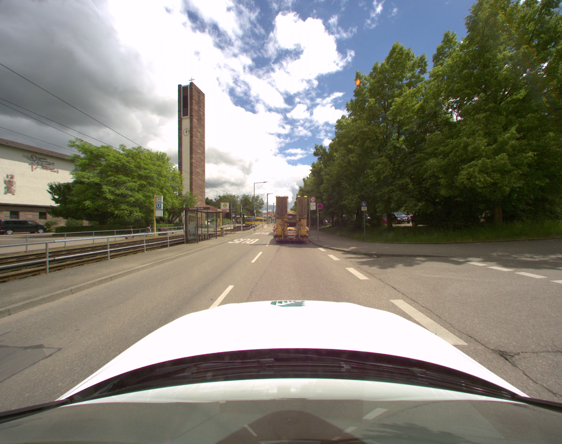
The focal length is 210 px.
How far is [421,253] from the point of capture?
8583 millimetres

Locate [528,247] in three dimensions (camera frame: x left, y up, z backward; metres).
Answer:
(-9.09, -0.98, -7.84)

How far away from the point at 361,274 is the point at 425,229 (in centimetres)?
1163

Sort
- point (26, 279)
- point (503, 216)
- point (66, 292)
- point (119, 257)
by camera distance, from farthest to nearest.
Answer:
point (503, 216) → point (119, 257) → point (26, 279) → point (66, 292)

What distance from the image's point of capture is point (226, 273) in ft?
20.9

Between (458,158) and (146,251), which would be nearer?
(458,158)

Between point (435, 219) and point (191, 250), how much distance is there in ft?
50.3

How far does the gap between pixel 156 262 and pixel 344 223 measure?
93.8 feet

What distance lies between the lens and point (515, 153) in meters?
7.86

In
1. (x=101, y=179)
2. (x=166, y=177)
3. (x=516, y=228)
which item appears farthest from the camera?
(x=166, y=177)

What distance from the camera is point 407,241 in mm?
12116

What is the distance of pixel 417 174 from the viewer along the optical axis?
1351 centimetres

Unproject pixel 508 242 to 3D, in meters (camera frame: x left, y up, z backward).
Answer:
(-9.63, -0.94, -9.08)

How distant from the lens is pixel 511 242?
29.4 ft

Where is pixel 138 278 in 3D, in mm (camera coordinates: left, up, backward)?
(3984, -1565, -5738)

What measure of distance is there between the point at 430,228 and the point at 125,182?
92.8 feet

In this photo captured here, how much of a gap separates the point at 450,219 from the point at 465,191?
198 cm

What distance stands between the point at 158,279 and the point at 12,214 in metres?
44.0

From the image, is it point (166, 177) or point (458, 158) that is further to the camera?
point (166, 177)

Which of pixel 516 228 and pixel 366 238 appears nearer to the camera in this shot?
pixel 516 228

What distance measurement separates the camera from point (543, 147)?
346 inches

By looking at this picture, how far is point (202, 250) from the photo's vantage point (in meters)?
11.5

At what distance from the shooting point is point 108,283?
5375 mm
